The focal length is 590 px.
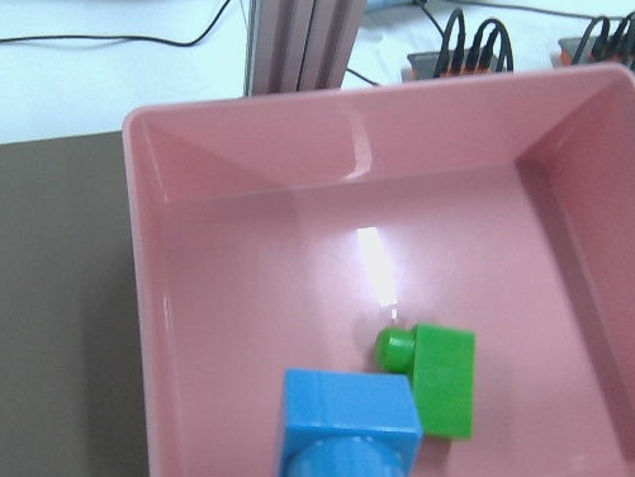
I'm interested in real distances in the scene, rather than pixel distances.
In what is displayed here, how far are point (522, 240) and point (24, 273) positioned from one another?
35.5 centimetres

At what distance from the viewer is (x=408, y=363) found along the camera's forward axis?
1.218ft

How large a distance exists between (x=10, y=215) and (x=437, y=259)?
0.30 m

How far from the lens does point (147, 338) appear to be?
0.906ft

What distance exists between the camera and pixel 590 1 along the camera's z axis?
0.72m

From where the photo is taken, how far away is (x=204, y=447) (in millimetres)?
358

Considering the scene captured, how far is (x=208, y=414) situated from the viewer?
0.37 meters

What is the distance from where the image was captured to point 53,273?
0.39m

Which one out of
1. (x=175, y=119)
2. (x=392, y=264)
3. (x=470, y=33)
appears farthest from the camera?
(x=470, y=33)

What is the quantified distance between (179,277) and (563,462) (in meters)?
0.28

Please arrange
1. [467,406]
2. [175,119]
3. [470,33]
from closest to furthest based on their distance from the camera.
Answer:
[175,119] → [467,406] → [470,33]

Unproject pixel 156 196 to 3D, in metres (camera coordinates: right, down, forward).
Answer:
(-0.109, -0.029, 0.395)

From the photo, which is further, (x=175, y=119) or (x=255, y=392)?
(x=255, y=392)

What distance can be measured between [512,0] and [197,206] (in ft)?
1.61

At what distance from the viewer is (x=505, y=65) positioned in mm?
546

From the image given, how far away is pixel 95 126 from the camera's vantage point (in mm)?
557

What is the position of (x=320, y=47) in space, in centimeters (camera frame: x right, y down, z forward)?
(0.1, -11.4, 35.5)

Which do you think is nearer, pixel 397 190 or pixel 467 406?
pixel 467 406

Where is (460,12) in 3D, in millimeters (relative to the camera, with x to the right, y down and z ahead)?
(130, -207, 547)

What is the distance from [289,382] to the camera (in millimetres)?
163

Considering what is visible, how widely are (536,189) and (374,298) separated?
16.3cm

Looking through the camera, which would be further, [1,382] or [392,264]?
[392,264]

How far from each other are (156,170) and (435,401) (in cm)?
22.6
